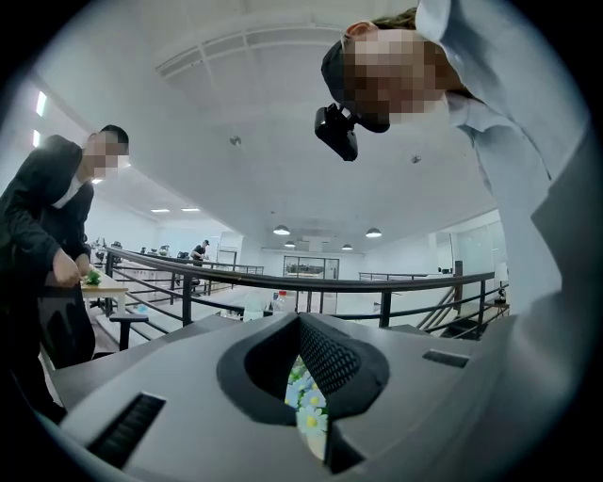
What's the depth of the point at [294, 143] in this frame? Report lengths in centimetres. 268.4 cm
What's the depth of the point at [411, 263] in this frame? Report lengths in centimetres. 438.8 cm
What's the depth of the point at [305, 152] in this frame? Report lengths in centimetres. 289.8 cm
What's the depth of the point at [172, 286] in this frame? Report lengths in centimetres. 231.7 cm
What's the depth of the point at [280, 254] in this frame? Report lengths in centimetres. 758.7 cm
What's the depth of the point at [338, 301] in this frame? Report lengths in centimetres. 842.6 cm
